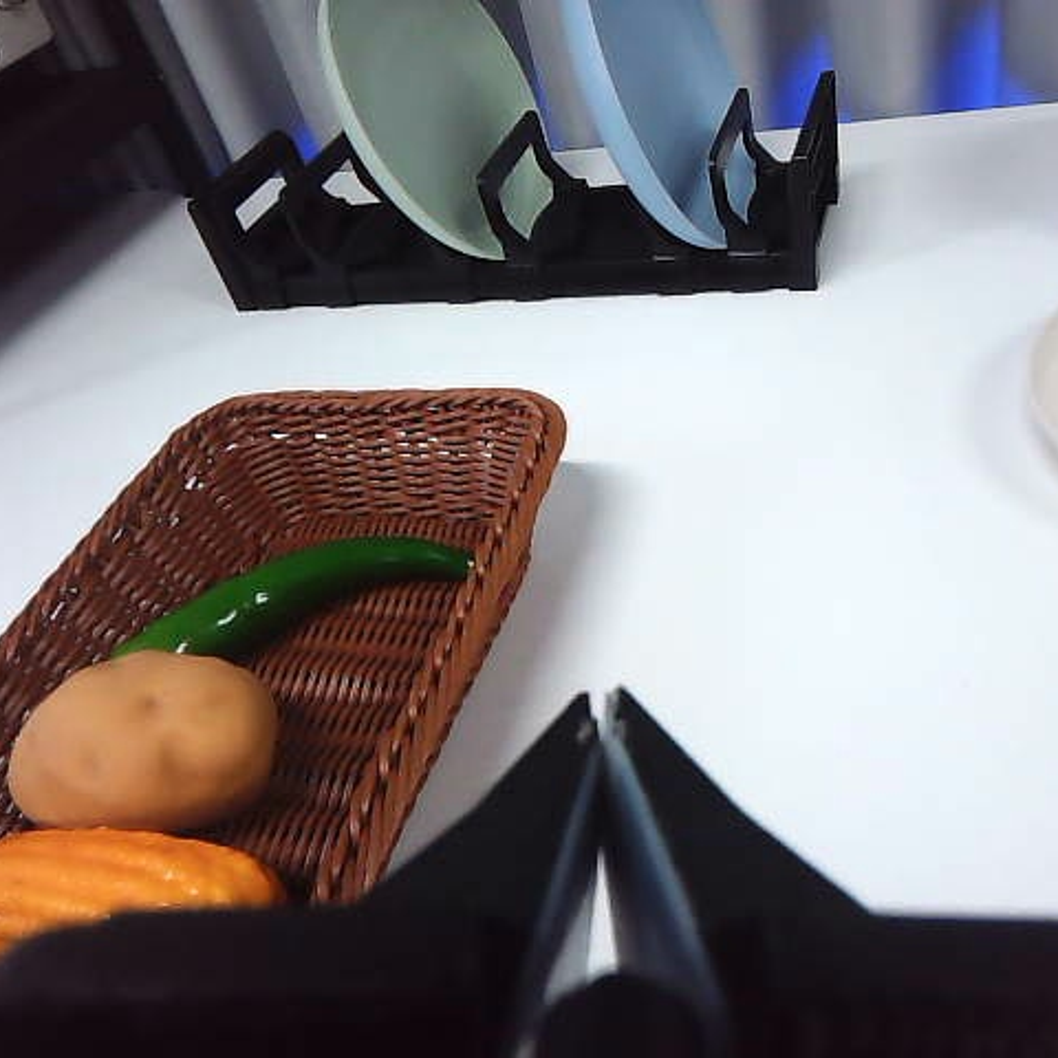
### From the middle of the image, which direction, left or right, should a sideways sweep go so that it meets the tan potato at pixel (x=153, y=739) on its way to the border?
Left.

### Where would you grab the tan potato, its right or left side, to pull it in toward the middle of the image?
Right.

